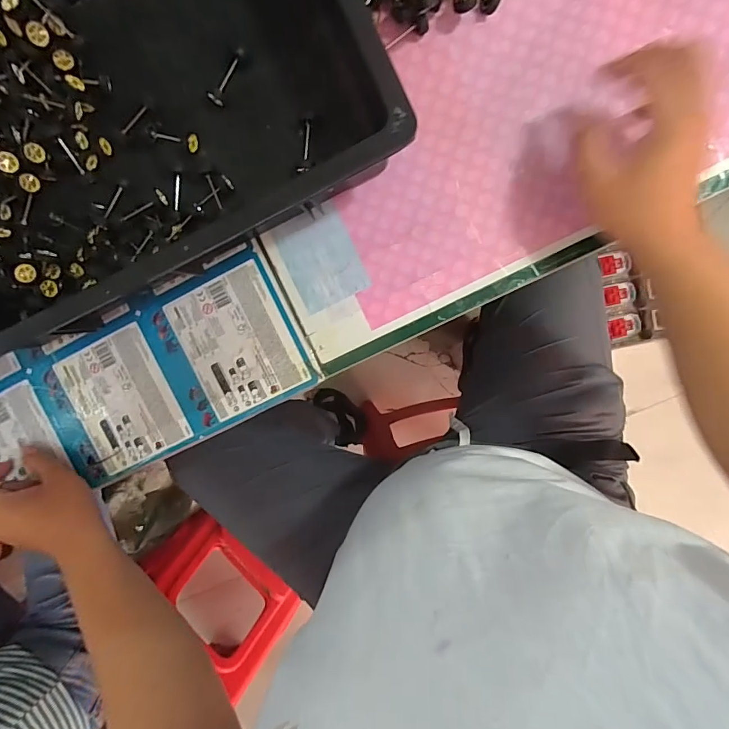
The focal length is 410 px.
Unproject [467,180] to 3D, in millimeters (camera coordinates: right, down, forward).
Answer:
(96, -171, 382)

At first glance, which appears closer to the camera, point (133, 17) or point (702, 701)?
point (702, 701)

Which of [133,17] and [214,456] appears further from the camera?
[214,456]

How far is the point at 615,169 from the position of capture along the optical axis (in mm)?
299

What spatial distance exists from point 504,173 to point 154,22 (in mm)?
354

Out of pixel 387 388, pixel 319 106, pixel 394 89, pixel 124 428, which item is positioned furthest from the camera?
pixel 387 388

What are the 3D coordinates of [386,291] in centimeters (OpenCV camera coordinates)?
(2.2, -7.2, 40.0)

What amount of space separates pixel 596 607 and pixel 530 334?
1.203 feet

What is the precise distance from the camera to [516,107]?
0.369m

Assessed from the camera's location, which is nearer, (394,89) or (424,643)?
(424,643)

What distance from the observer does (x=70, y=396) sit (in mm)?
442

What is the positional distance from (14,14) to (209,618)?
134.8 cm

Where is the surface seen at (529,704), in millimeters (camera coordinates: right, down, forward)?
(73, 151, 181)

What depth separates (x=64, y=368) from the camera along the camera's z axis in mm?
437

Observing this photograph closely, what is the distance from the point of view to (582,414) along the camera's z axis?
485 mm

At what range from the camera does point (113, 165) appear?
1.298ft

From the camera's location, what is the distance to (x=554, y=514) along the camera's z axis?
29.0 centimetres

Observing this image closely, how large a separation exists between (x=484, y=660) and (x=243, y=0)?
538 millimetres

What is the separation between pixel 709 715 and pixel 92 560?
470 mm

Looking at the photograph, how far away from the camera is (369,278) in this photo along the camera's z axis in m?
0.400

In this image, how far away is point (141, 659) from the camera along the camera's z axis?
387 millimetres

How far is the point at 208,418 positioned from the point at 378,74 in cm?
34.4

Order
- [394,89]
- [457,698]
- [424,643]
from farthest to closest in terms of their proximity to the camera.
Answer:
[394,89] → [424,643] → [457,698]
